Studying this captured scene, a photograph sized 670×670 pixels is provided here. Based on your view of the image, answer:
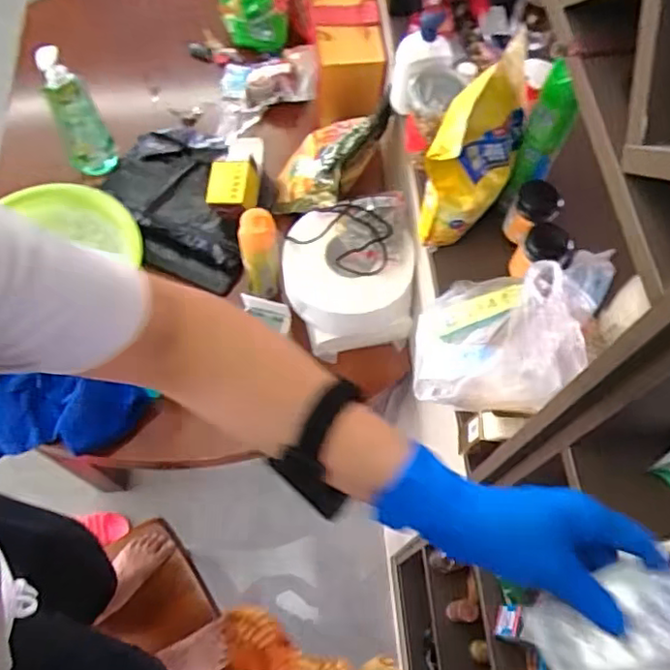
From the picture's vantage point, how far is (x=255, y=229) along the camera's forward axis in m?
1.03

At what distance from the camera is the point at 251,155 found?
4.066 ft

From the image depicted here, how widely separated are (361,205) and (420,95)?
0.20 meters

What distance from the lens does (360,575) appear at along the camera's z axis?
160.6 centimetres

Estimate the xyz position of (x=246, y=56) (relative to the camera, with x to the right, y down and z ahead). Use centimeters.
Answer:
(-21.3, -67.0, 149.1)

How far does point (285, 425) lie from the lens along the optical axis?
0.40 meters

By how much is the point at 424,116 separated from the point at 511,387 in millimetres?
439

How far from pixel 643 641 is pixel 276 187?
1125mm

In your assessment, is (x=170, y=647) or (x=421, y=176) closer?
(x=421, y=176)

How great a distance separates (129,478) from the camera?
5.521 ft

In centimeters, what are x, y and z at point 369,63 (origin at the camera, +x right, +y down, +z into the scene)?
(6.7, -53.3, 121.5)

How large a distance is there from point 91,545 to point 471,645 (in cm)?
72.8

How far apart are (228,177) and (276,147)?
29.0 centimetres

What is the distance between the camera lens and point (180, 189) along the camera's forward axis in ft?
4.34

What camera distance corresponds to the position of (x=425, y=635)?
1513 millimetres

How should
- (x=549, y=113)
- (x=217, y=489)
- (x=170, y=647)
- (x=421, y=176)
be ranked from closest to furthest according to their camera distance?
(x=549, y=113) → (x=421, y=176) → (x=170, y=647) → (x=217, y=489)

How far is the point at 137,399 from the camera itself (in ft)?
3.55

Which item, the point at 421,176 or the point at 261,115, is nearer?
the point at 421,176

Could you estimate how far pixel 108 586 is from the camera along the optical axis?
1073mm

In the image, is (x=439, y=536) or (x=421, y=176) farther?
(x=421, y=176)

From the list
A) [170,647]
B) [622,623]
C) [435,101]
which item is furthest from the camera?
[170,647]

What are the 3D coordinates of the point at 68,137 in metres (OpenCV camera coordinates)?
(-0.523, -0.388, 1.215)

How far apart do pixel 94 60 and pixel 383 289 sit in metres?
1.14
